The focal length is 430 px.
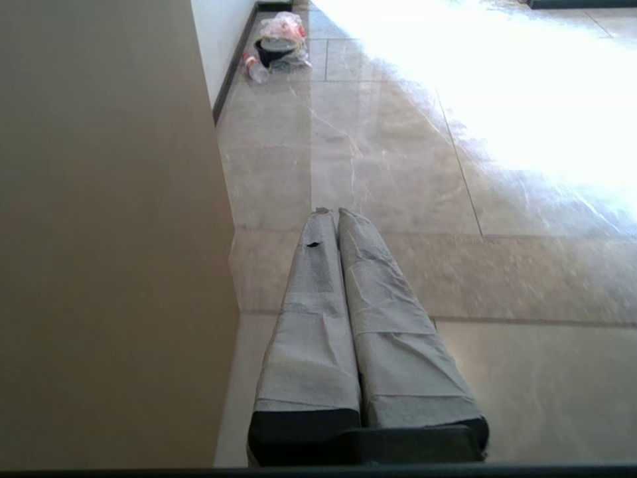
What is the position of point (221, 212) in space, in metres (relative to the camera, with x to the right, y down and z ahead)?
(-0.199, -0.053, 0.881)

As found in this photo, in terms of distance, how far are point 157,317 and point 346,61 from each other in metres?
1.574

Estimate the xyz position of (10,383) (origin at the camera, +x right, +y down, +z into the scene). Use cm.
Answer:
(-18.1, 8.5, 24.3)

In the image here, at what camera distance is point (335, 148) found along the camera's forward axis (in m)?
1.341

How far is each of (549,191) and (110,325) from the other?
1.172 m

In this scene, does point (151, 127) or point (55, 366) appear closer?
point (55, 366)

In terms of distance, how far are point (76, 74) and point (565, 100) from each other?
165.2 centimetres

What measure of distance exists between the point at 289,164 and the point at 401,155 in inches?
13.18

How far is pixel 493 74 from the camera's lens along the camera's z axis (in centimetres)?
168.9

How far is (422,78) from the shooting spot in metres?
1.669

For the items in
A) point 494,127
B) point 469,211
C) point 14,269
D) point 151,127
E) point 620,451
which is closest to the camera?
point 14,269

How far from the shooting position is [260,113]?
149.4 cm

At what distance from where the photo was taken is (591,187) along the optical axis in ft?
3.962

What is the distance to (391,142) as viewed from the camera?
136.3 cm

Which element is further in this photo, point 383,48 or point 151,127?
point 383,48

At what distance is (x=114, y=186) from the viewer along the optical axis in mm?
366

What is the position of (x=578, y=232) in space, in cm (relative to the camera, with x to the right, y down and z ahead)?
(63.2, -1.5, 108.2)

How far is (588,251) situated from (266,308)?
0.763 meters

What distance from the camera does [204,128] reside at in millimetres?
707

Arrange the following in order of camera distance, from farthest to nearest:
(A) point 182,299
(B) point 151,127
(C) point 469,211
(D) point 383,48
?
(D) point 383,48
(C) point 469,211
(A) point 182,299
(B) point 151,127

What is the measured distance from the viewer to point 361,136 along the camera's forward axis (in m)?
1.389

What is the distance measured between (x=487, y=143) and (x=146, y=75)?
3.828 ft

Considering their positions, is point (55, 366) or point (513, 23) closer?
point (55, 366)
